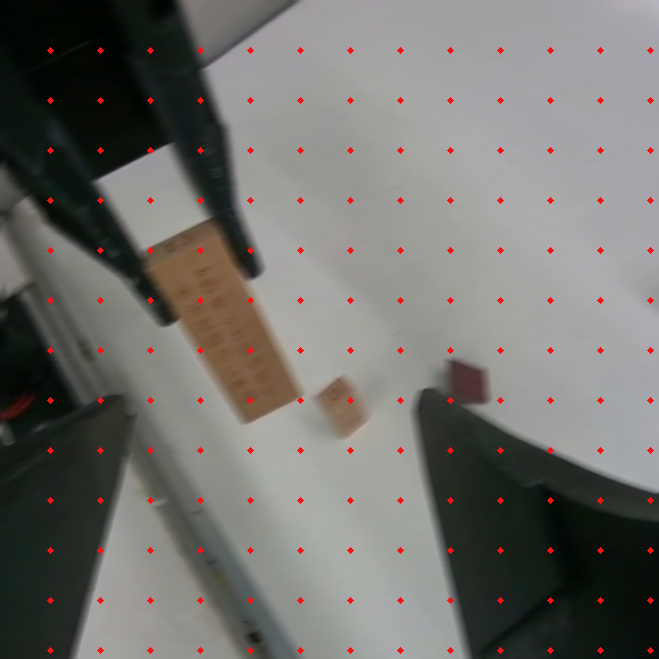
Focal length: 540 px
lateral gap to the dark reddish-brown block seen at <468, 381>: right 5.7 inches
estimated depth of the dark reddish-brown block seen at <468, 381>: 16.5 inches
